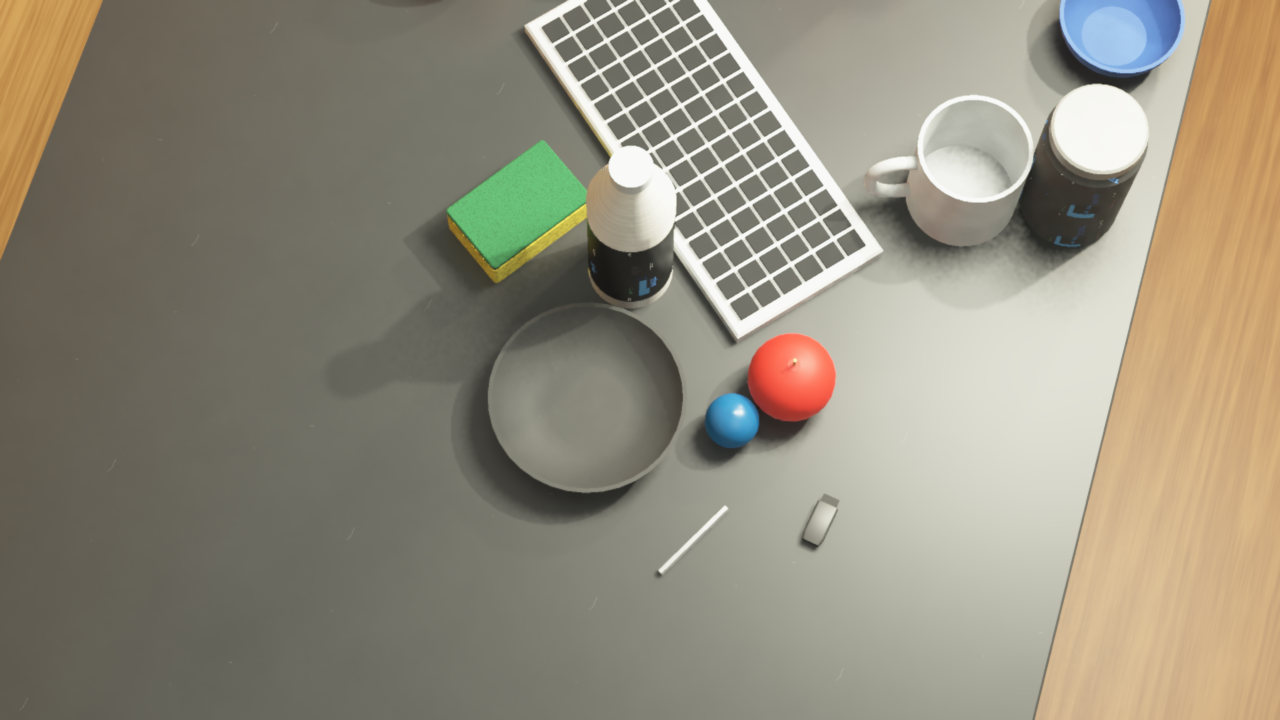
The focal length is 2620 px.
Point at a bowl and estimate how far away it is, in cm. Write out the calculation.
Position in the image: (587, 397)
Edges: (519, 466), (655, 329)
Span in pixels = sqrt((655 - 519)**2 + (466 - 329)**2) = 193 px
True span ~ 14.3 cm
Depth = focal length * true span / span in pixels = 2620 * 14.3 / 193 = 194.1 cm
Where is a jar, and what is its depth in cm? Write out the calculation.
Position in the image: (1084, 165)
Edges: (1038, 143), (1130, 187)
Span in pixels = sqrt((1130 - 1038)**2 + (187 - 143)**2) = 102 px
True span ~ 7.3 cm
Depth = focal length * true span / span in pixels = 2620 * 7.3 / 102 = 187.5 cm
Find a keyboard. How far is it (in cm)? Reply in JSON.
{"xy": [712, 151], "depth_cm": 198.1}
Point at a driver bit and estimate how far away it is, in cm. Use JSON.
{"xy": [693, 540], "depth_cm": 189.5}
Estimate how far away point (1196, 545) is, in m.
2.75
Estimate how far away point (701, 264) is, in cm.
195.2
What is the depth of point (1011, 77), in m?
2.02
